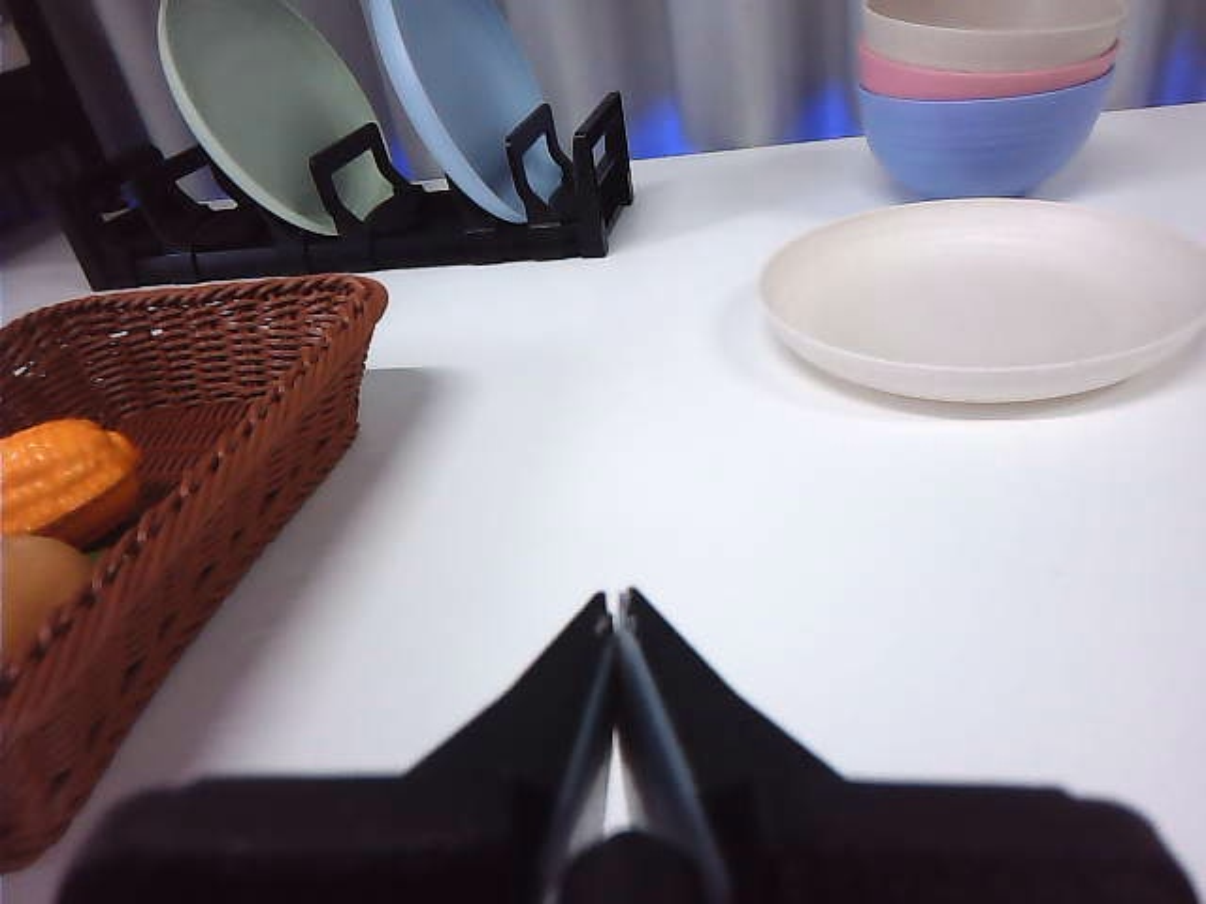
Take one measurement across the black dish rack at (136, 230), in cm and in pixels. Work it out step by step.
Actual size ≈ 41.8 cm
Edge pixels: (66, 234), (630, 171)
Size in pixels = √((630 − 66)² + (234 − 171)²) = 568 px
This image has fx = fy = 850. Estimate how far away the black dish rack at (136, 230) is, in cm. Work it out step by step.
Distance = focal length × actual size ÷ size in pixels = 850 × 41.8 ÷ 568 = 62.6 cm
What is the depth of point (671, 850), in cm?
8.7
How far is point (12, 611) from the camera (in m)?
0.231
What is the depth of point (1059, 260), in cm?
43.9
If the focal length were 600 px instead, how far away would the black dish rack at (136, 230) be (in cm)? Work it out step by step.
Distance = focal length × actual size ÷ size in pixels = 600 × 41.8 ÷ 568 = 44.2 cm
